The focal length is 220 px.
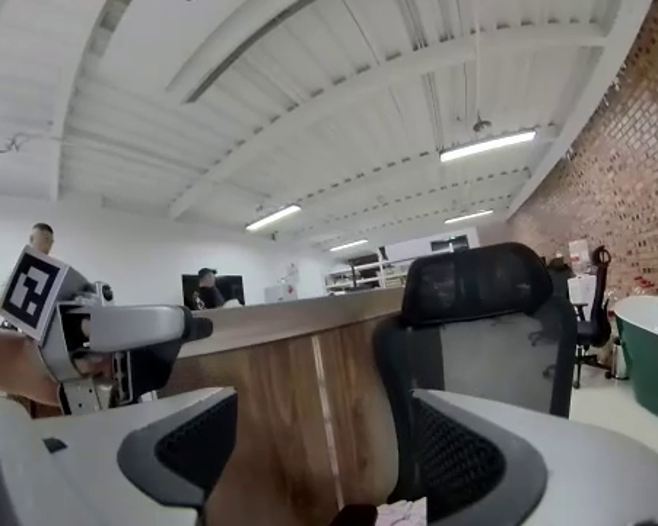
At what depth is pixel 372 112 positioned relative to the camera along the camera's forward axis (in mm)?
2184

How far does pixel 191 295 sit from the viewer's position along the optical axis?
3035mm

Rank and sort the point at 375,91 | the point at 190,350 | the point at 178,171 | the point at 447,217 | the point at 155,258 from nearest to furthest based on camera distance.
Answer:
the point at 190,350
the point at 375,91
the point at 178,171
the point at 155,258
the point at 447,217

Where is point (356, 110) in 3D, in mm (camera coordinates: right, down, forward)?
(300, -1653, 2127)

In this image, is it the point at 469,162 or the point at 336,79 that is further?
the point at 469,162

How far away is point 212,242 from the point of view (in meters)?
4.089

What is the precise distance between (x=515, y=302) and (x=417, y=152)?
326.3cm

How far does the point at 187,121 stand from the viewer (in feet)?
5.901

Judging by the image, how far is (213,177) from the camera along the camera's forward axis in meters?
2.637

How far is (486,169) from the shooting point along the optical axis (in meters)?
3.502

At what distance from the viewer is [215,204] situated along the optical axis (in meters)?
3.599

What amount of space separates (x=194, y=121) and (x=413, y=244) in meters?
5.039

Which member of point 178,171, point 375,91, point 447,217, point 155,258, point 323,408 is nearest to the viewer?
point 323,408

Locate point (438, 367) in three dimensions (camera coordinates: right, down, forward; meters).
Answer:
(0.259, 0.245, 0.457)

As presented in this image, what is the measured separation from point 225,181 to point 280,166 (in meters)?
0.876

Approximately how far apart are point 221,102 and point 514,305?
2503 millimetres

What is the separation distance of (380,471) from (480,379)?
0.478 meters

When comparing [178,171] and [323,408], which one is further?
[178,171]

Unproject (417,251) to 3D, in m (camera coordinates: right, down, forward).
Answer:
(2.227, -0.306, 5.318)

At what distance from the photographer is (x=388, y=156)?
3.063 m

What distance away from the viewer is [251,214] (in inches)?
170.81

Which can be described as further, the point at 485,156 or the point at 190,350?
the point at 485,156

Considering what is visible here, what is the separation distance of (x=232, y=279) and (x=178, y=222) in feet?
4.813
